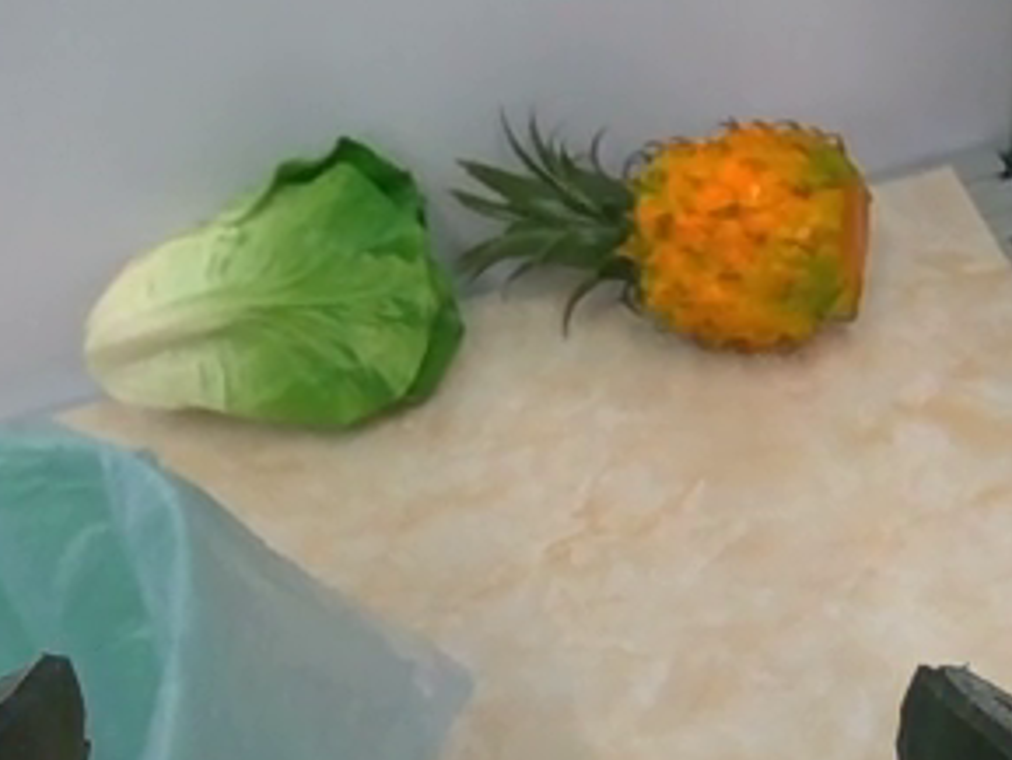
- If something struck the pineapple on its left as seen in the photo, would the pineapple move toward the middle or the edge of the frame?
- The edge.
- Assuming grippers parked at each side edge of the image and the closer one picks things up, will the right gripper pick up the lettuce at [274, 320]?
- No.
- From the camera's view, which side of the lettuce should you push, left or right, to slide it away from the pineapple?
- Right.
